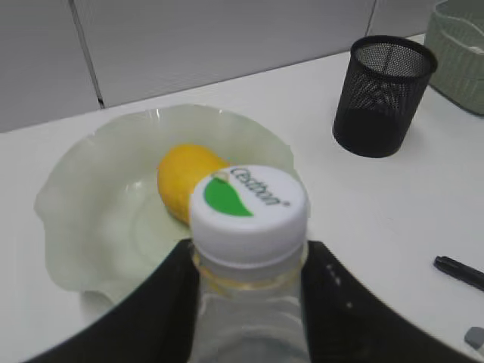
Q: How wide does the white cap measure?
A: About 29 millimetres
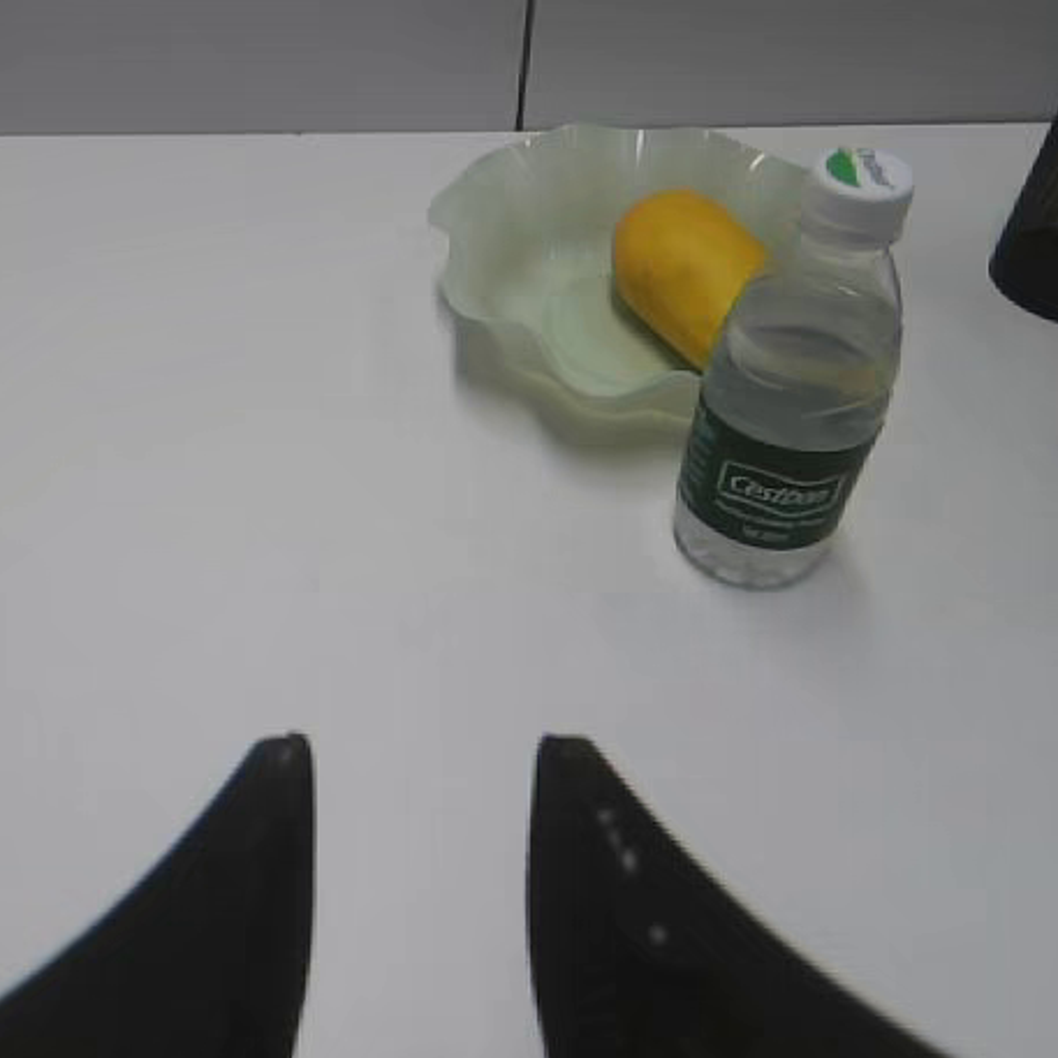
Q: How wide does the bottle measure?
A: About 59 millimetres
